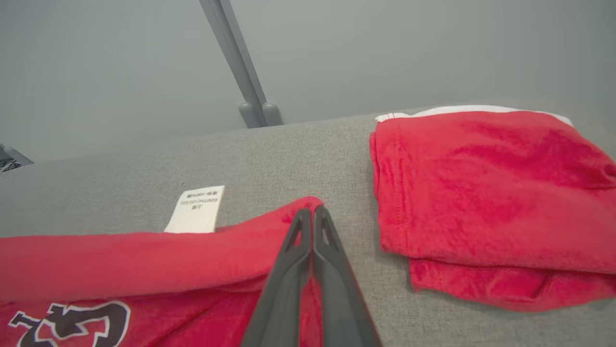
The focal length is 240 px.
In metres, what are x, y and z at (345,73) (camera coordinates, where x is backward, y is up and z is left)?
(-0.491, 0.247, -0.077)

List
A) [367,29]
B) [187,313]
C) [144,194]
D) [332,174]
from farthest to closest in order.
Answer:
[367,29], [144,194], [332,174], [187,313]

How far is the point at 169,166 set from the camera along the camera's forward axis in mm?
285

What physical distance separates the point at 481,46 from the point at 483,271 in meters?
0.476

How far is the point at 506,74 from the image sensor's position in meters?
0.448

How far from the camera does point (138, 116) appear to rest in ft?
2.144

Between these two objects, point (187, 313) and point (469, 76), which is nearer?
point (187, 313)

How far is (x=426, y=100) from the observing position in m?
0.510

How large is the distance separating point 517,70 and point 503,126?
42.1cm

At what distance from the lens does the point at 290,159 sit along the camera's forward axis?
0.825ft

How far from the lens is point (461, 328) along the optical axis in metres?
0.133

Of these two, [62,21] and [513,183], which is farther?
[62,21]

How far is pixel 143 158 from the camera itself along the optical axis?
1.020ft

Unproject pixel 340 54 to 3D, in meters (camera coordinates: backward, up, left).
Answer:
(-0.463, 0.271, -0.064)

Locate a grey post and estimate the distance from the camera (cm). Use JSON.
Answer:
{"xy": [241, 62], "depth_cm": 51.9}

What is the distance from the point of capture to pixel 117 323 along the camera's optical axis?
15.3cm

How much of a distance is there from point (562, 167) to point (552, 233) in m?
0.072

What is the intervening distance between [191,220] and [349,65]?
1.406ft
